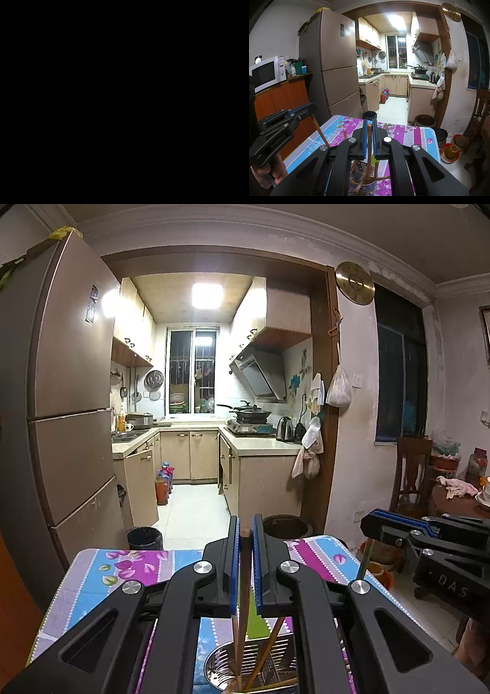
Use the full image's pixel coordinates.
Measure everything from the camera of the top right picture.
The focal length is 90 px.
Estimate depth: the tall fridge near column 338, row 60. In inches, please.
Maybe 34.0 inches.

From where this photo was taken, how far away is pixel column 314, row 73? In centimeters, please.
It's roughly 80.5 centimeters from the lens.

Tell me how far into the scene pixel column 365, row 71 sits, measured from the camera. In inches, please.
Close to 109.4 inches.

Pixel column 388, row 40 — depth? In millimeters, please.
Its depth is about 2900 millimeters.

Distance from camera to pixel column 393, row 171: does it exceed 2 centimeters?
yes

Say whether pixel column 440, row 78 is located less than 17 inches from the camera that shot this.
no

